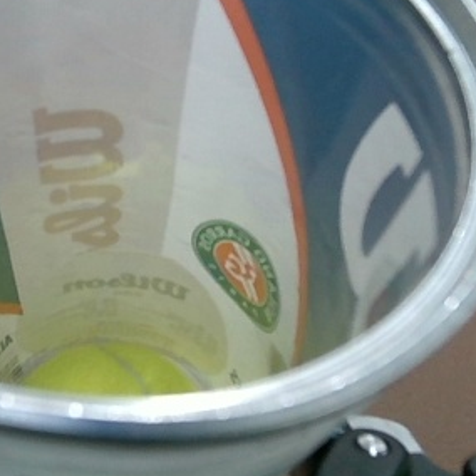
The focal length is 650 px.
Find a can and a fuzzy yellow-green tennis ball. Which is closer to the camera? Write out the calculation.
Can: pixel (62, 106), depth: about 16.7 cm
Fuzzy yellow-green tennis ball: pixel (96, 369), depth: about 22.2 cm
Comparison: 16.7 < 22.2
Closer: can
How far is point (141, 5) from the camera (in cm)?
15.3
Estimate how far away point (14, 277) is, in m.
0.195
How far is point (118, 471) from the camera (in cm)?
7.7
